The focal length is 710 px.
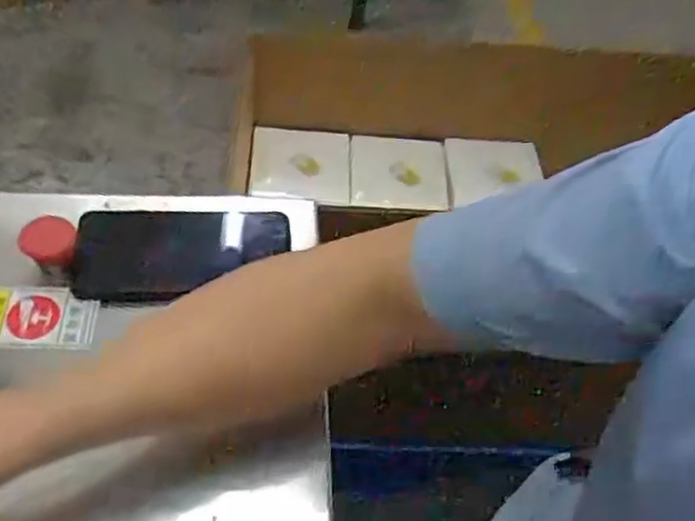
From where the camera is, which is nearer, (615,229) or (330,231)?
(615,229)

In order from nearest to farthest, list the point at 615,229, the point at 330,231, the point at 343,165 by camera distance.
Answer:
the point at 615,229, the point at 330,231, the point at 343,165

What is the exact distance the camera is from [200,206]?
21.88 inches

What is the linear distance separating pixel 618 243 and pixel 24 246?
396 mm

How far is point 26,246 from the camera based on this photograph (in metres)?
0.500

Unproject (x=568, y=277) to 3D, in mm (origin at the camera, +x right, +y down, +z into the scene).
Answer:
(101, 8, 331)

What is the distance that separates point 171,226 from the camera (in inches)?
21.47

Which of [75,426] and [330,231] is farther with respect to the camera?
[330,231]

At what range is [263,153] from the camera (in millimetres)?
851

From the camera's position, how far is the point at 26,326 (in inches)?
18.86

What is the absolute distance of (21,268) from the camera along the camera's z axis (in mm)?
520

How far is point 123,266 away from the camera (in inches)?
20.52

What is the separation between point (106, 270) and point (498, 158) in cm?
53.9

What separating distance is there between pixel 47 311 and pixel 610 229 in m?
0.370

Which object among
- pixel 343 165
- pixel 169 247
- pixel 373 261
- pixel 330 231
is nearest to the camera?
pixel 373 261

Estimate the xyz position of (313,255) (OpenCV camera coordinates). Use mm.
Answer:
(-19, -3, 399)

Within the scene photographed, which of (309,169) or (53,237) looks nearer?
(53,237)

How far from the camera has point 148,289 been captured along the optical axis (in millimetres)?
523

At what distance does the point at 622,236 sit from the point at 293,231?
318mm

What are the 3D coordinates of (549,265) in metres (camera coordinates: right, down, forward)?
(0.093, 0.002, 0.333)

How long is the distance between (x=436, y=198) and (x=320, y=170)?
0.148 metres

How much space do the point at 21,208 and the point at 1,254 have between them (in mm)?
38

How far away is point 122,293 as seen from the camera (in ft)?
1.694
